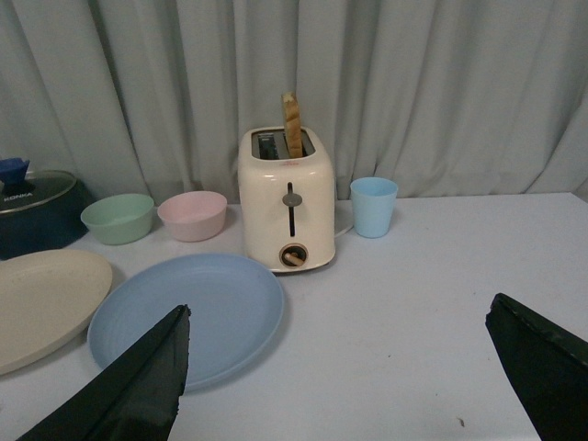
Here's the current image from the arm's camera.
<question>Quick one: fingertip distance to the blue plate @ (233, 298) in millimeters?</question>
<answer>405 mm.</answer>
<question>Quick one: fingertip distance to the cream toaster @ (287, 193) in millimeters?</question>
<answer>372 mm.</answer>
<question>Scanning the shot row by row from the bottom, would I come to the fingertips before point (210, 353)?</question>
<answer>No.</answer>
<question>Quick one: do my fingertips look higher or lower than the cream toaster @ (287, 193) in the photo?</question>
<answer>Lower.</answer>
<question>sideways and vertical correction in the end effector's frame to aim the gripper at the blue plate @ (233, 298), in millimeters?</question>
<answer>Left 90 mm, then down 260 mm.</answer>
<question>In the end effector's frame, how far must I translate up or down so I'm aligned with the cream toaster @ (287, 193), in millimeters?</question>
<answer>Down 129 mm.</answer>
